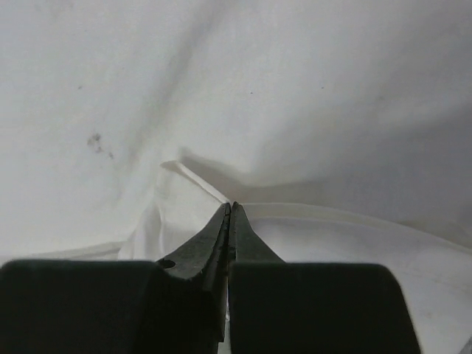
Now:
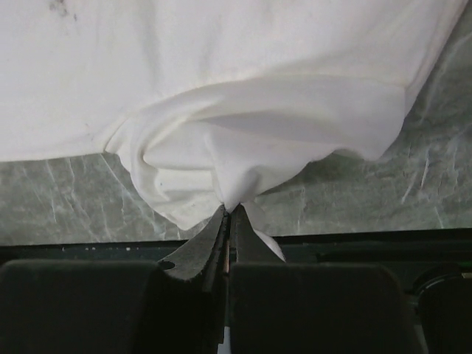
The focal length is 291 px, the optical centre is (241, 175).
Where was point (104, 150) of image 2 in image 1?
hidden
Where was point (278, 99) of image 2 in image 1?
hidden
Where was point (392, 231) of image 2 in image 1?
out of view
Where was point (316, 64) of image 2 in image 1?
hidden
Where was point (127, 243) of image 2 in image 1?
out of view
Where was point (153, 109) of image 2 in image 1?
hidden
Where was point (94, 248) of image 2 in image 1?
out of view
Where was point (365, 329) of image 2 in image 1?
on the gripper
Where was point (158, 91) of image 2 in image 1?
hidden
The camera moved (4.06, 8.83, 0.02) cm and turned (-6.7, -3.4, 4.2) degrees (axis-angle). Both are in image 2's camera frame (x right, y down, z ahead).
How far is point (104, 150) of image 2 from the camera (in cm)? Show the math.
Match in image 1: hidden, so can't triangulate
Depth by eye: about 24.5 cm
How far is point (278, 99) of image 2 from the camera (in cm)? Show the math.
Match in image 1: hidden, so can't triangulate
Depth by eye: about 16.8 cm
